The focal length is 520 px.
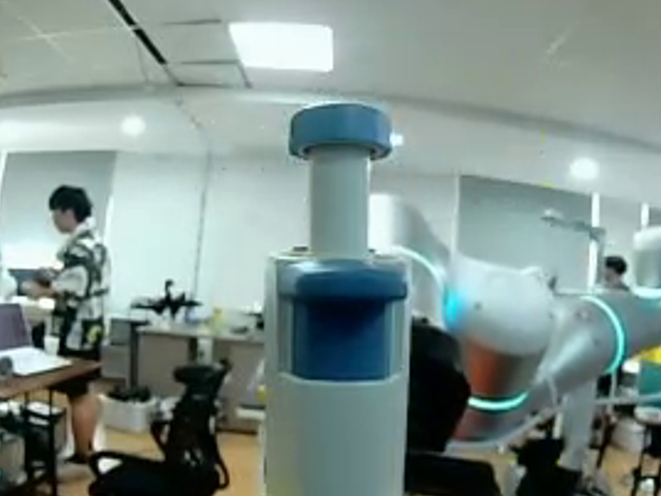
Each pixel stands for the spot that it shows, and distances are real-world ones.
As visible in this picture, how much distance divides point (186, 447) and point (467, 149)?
143.50 inches

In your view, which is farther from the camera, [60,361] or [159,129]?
[159,129]

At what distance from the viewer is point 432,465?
10.86 inches

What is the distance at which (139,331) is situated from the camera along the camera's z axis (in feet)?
13.136

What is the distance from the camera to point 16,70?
3.291 metres

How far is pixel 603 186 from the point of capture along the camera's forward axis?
5.072m

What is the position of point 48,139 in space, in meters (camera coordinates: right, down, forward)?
(-2.915, -1.206, 4.822)

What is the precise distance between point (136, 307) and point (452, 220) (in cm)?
321.9

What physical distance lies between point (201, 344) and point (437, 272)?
4.063m

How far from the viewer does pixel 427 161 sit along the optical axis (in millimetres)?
5096

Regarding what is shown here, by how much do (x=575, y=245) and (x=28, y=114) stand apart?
557.8 centimetres

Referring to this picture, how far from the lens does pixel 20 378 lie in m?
1.672

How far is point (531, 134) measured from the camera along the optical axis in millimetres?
3927

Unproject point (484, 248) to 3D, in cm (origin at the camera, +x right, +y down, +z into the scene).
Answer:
(160.9, -2.0, 532.8)

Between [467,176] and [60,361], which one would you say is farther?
[467,176]

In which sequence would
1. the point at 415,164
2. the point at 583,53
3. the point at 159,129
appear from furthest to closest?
the point at 415,164, the point at 159,129, the point at 583,53

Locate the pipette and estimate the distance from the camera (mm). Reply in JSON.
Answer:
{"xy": [334, 438], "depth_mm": 79}

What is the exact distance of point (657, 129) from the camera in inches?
137.57
